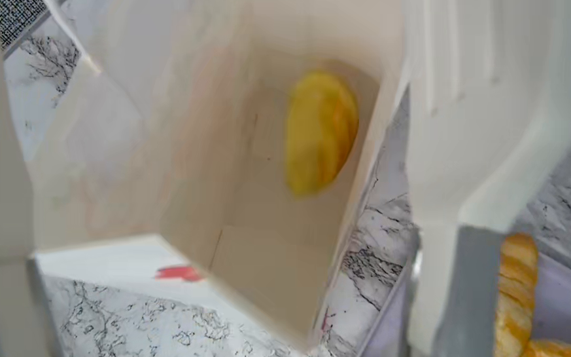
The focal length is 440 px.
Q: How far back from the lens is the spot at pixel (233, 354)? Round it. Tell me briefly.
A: Depth: 38 cm.
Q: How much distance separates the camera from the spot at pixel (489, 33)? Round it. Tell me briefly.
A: Maybe 6 cm.
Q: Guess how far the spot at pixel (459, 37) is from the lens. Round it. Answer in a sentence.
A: It's roughly 7 cm from the lens.
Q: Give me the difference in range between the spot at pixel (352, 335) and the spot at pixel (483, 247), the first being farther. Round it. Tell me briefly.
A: 31 cm more distance.
